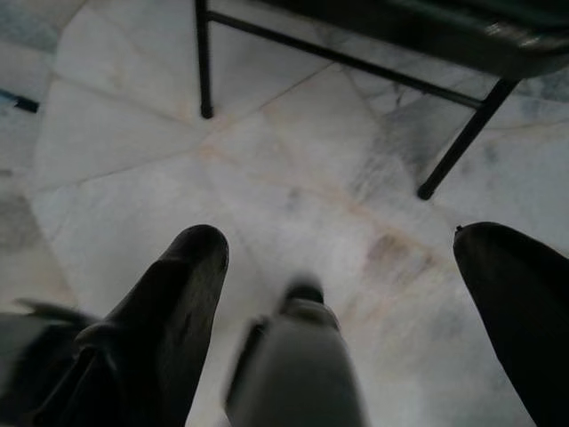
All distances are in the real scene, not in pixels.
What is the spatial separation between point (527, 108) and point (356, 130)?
0.981 ft

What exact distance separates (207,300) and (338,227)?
1.820 feet

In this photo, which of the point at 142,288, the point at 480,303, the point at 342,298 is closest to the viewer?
the point at 142,288

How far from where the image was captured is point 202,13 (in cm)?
50.2

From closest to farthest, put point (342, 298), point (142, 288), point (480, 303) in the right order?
point (142, 288) < point (480, 303) < point (342, 298)

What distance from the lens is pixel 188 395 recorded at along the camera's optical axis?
78mm

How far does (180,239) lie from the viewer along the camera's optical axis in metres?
0.092

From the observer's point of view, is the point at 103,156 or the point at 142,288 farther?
the point at 103,156

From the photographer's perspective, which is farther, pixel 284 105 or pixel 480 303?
pixel 284 105

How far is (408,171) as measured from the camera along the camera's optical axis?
630 millimetres

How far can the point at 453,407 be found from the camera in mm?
598

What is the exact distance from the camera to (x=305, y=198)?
642 mm

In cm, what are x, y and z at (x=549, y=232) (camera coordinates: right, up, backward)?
(44.8, -4.3, -60.8)

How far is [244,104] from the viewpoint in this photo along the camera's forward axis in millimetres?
660

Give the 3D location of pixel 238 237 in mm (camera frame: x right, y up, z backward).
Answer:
(-85, -53, -642)

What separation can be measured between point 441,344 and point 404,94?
17.22 inches

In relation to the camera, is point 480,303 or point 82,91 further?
point 82,91

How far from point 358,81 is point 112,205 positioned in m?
0.504

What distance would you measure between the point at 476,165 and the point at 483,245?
610 mm

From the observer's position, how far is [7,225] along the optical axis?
0.671 metres

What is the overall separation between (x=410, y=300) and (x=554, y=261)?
58.3 centimetres

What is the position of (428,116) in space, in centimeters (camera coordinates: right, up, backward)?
(25.1, 16.0, -63.3)

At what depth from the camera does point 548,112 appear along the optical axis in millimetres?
623
